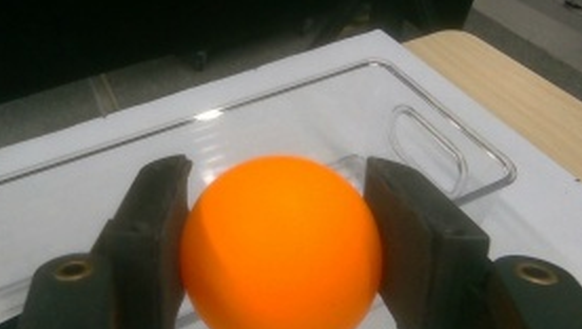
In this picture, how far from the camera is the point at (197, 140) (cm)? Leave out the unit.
23
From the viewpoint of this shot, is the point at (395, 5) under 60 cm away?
No.
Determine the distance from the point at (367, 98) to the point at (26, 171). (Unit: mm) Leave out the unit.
183
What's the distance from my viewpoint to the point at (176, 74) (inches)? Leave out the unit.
55
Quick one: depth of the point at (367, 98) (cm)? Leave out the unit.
27
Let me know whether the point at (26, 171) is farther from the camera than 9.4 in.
No.
